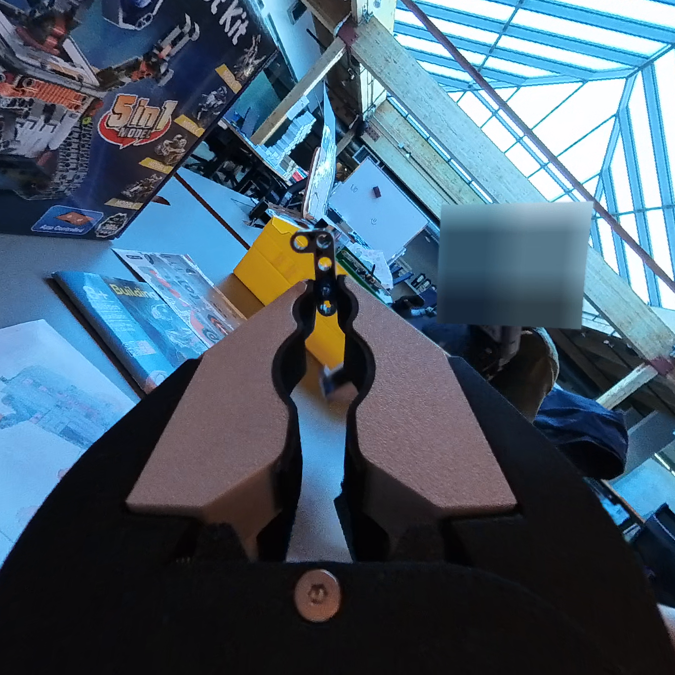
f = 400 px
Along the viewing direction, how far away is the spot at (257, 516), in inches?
2.8 inches.
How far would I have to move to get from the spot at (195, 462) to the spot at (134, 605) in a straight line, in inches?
0.9 inches.
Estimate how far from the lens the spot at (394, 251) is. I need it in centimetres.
389.5 centimetres.
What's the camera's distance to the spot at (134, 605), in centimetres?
5.1 centimetres.
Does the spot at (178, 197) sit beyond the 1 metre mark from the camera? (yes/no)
No.
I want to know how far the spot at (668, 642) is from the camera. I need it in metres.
0.052 metres.
